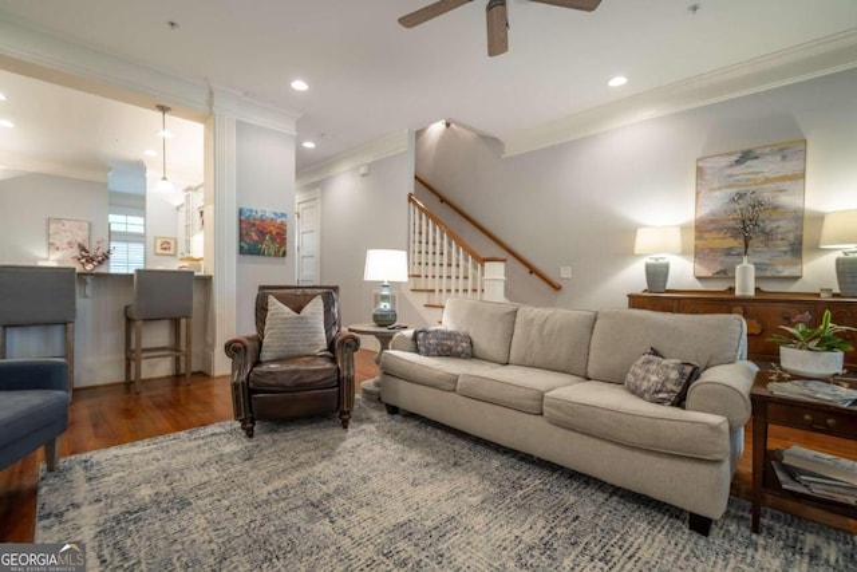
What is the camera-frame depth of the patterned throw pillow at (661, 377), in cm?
184.8
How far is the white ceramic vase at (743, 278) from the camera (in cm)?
303.5
